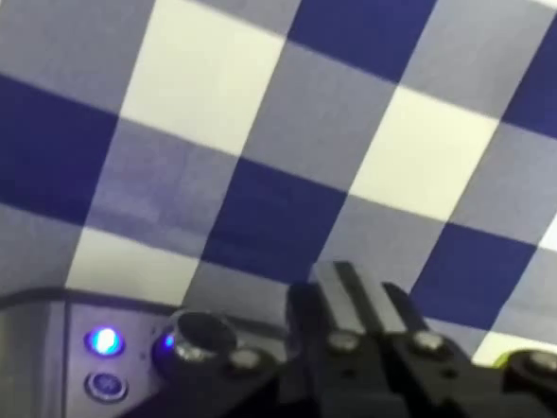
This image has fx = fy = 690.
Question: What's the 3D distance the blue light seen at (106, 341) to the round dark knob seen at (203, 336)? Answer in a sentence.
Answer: It's about 3cm.

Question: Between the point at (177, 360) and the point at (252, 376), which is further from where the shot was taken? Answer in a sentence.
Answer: My answer is the point at (177, 360).

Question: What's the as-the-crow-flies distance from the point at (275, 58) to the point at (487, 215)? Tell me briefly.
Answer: Somewhere around 11cm.

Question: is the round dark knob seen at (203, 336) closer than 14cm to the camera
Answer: No

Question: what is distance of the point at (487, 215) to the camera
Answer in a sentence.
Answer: Its depth is about 28cm.

